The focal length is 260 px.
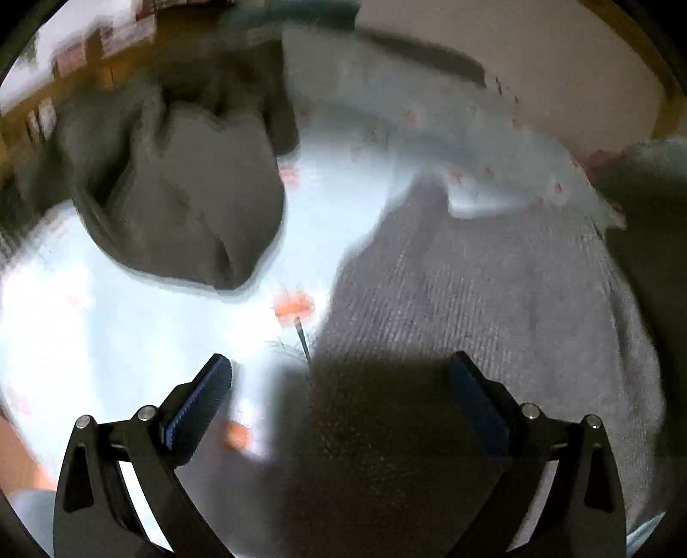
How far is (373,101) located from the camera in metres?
0.309

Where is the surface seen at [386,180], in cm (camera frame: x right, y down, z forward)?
(4.9, -11.0, 25.3)

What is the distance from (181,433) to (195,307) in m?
0.110

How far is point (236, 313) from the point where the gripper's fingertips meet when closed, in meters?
0.072

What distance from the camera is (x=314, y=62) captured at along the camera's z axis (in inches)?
12.13

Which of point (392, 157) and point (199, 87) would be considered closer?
point (199, 87)

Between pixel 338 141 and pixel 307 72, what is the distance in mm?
157

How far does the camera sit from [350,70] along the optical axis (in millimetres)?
312

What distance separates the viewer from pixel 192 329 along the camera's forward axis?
0.496 ft

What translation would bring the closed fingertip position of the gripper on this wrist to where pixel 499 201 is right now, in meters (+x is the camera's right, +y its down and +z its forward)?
(0.192, -0.137, 0.130)

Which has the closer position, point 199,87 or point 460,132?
point 199,87

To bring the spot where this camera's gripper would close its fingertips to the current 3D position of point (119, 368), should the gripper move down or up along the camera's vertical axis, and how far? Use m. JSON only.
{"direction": "down", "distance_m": 0.025}

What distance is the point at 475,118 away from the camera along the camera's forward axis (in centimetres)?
30.4

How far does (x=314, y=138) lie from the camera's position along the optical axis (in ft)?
0.937

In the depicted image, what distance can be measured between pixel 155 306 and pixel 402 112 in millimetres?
379

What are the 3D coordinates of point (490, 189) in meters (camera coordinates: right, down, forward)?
(0.190, -0.122, 0.275)

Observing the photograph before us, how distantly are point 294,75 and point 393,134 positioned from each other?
181 mm

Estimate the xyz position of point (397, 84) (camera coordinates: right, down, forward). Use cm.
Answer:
(9.1, -31.3, 31.2)

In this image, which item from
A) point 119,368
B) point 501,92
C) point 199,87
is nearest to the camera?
point 119,368

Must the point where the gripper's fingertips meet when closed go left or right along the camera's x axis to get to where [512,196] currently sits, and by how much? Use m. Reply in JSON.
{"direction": "right", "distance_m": 0.232}

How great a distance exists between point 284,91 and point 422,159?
21.1 cm

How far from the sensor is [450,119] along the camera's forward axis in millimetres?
307

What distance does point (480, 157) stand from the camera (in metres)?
0.311

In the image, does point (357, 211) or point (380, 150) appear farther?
point (380, 150)

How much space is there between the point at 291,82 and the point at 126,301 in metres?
0.356

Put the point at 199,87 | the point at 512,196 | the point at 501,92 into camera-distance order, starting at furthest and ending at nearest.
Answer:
the point at 501,92, the point at 512,196, the point at 199,87

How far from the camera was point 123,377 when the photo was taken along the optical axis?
135 mm
